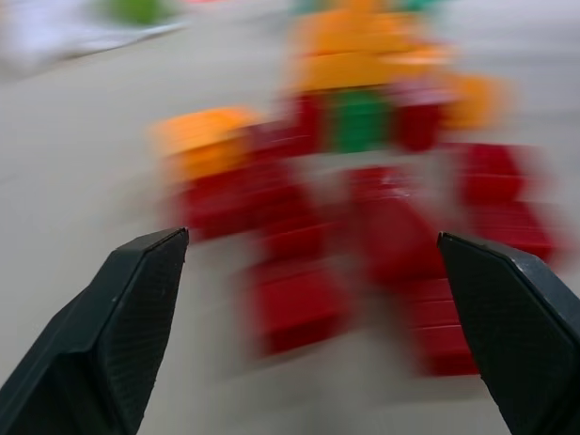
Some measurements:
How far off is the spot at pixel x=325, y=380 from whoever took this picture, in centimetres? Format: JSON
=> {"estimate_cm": 11.0}
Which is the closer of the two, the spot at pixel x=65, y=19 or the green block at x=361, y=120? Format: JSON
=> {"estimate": "green block at x=361, y=120"}
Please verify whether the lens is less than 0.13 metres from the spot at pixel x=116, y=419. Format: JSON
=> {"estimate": true}
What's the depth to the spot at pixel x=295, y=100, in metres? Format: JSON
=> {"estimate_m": 0.206}
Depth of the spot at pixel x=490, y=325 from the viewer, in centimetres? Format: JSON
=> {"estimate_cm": 7.8}
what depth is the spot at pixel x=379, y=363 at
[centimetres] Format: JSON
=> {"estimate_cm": 11.1}
